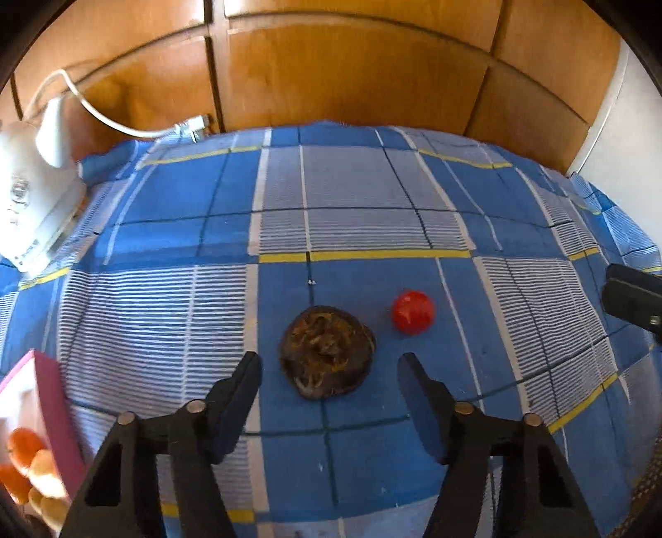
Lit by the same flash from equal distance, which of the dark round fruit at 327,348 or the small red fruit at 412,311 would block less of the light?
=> The small red fruit.
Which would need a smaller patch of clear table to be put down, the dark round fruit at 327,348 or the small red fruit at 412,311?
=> The small red fruit.
